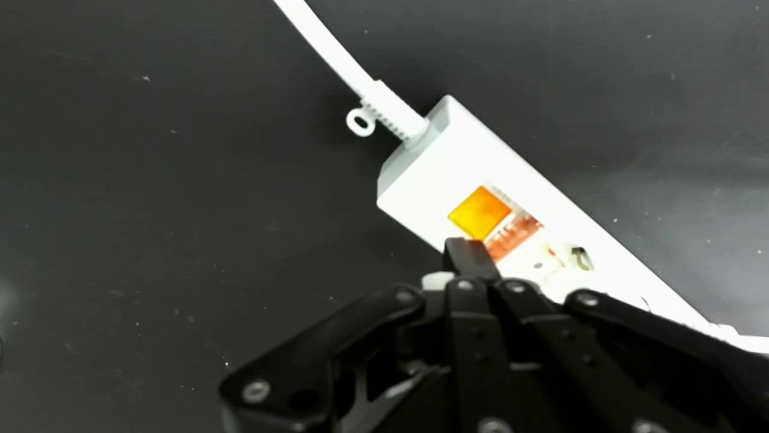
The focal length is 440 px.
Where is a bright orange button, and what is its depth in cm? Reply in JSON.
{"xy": [482, 211], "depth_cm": 19.1}
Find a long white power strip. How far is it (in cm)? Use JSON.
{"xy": [460, 188], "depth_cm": 18.5}
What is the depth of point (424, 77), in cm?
19.7
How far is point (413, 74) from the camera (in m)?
0.197
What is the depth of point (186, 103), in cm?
21.0
